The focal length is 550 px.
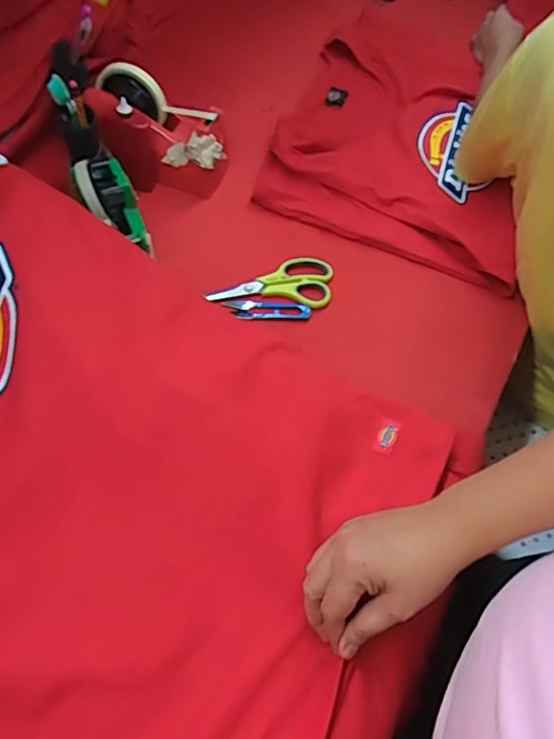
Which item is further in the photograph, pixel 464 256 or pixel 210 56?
pixel 210 56

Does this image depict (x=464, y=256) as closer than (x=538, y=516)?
No

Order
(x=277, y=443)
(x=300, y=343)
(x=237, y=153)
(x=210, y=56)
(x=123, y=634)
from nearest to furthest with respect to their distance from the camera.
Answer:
(x=123, y=634) → (x=277, y=443) → (x=300, y=343) → (x=237, y=153) → (x=210, y=56)

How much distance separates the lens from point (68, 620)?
0.43 metres

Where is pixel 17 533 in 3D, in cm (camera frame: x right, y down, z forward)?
(-21.1, 13.3, 44.5)

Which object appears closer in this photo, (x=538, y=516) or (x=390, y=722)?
(x=538, y=516)

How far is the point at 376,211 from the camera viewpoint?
75.1 cm

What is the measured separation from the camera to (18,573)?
43.6 centimetres

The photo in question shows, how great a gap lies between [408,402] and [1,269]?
42.8cm

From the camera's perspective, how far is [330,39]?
901 millimetres

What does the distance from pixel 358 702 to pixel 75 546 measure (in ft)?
0.86

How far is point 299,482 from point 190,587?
13.2 cm

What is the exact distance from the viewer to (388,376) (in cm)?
61.2

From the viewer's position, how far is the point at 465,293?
0.71 m

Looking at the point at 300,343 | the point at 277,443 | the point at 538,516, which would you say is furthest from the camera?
the point at 300,343

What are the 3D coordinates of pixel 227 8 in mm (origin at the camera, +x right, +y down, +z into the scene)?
(-85, -616, 938)

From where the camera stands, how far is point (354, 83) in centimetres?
86.7

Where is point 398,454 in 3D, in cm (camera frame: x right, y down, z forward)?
(12.3, 8.5, 55.4)

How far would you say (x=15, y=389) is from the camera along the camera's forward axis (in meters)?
0.48

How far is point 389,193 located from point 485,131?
141mm

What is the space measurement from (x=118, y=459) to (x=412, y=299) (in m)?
0.41

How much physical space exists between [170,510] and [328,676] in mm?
189

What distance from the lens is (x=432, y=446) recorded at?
1.848 feet
